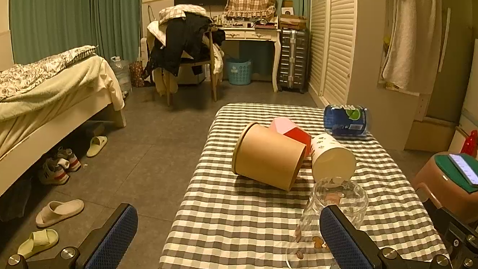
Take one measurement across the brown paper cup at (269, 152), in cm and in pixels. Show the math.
Actual size ≈ 7.4 cm
Edge pixels: (258, 181), (277, 133)
Apparent size = sqrt((277 - 258)^2 + (181 - 133)^2) = 52 px
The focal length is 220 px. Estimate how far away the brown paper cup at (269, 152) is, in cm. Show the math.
Depth = focal length * actual size / apparent size = 220 * 7.4 / 52 = 31.3 cm
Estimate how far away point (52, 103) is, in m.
0.891
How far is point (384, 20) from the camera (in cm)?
93.3
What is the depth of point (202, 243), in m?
0.240
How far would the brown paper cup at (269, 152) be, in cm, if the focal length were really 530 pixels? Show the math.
Depth = focal length * actual size / apparent size = 530 * 7.4 / 52 = 75.4 cm
